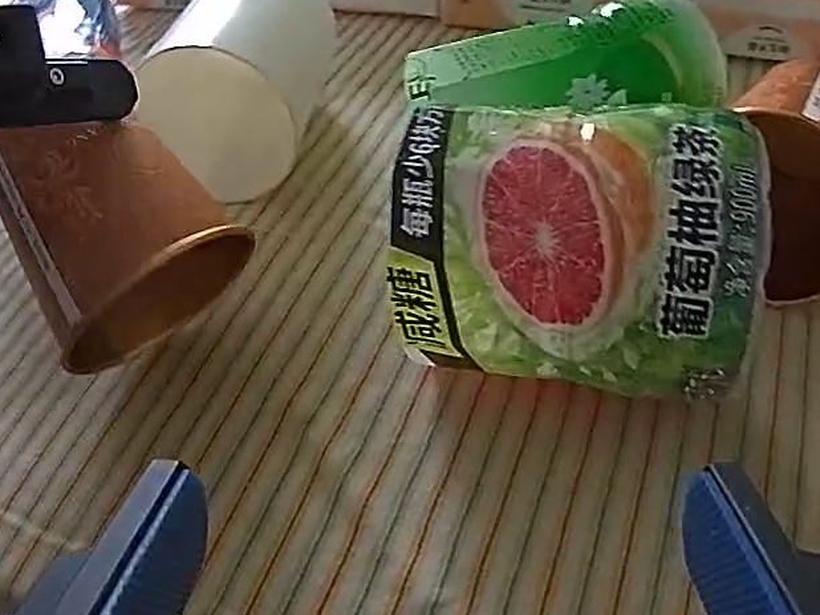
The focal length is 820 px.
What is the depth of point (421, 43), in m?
0.423
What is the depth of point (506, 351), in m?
0.219
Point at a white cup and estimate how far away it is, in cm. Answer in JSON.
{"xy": [227, 89], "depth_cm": 29.5}
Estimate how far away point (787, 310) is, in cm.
26.7
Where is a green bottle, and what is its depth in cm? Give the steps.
Position in the image: (648, 47)
Endpoints: (408, 56), (719, 48)
Apparent size = √((719 - 408)² + (56 - 48)²) = 311 px
Real size ≈ 11.9 cm
Depth = focal length × real size / apparent size = 820 × 11.9 / 311 = 31.4 cm
